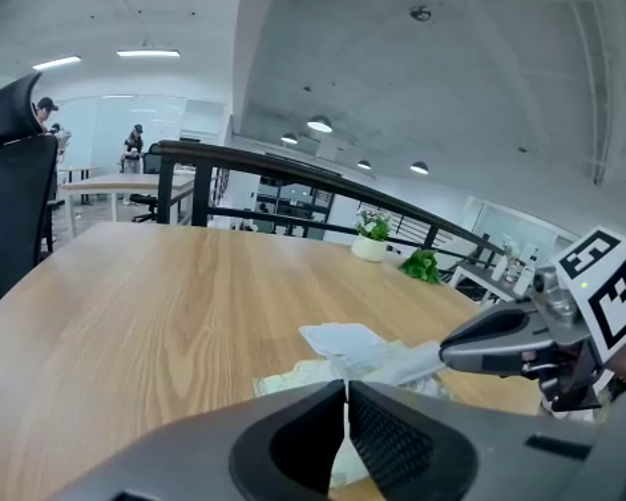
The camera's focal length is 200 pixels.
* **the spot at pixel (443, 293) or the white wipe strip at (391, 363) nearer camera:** white wipe strip at (391, 363)
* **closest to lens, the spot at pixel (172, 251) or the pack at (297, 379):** pack at (297, 379)
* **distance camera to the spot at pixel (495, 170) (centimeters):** 390
